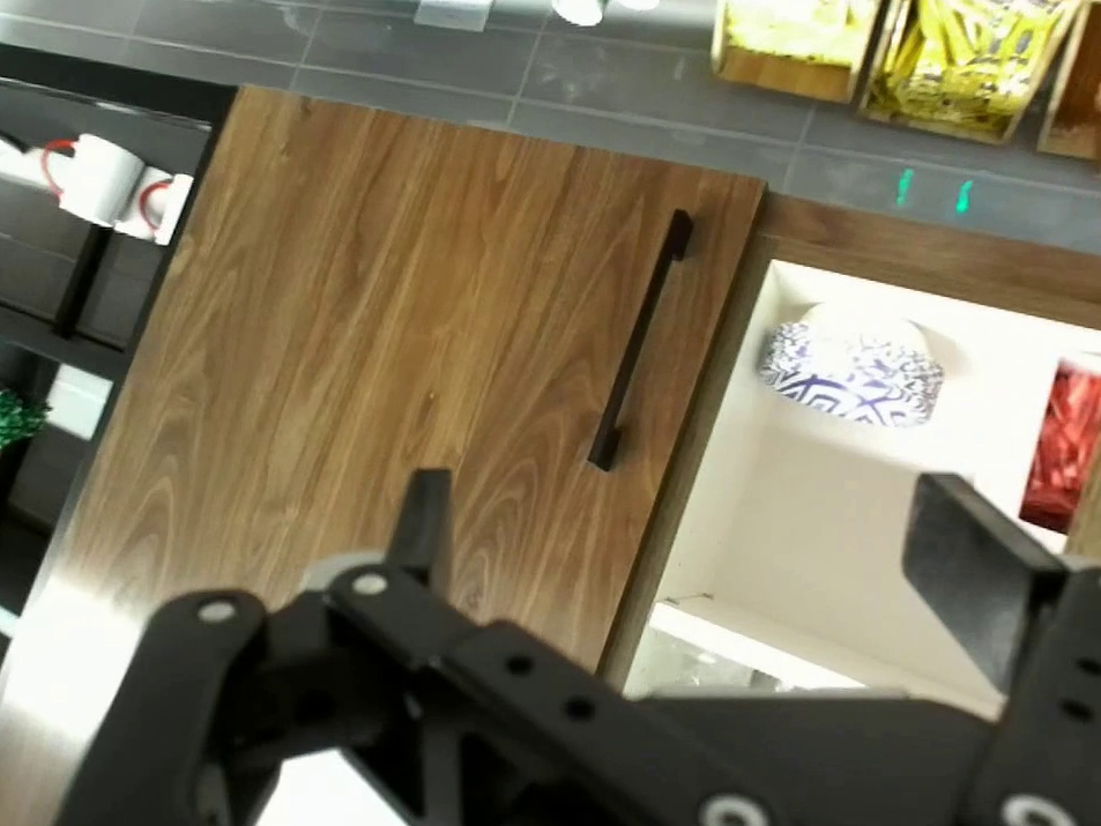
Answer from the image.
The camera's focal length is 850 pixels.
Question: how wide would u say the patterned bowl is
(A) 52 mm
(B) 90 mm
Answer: B

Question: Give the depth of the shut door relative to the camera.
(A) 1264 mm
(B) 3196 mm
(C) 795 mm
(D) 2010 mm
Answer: C

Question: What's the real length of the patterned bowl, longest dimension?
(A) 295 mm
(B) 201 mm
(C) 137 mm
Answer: C

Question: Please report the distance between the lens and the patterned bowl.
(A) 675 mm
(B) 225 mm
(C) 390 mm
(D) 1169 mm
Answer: A

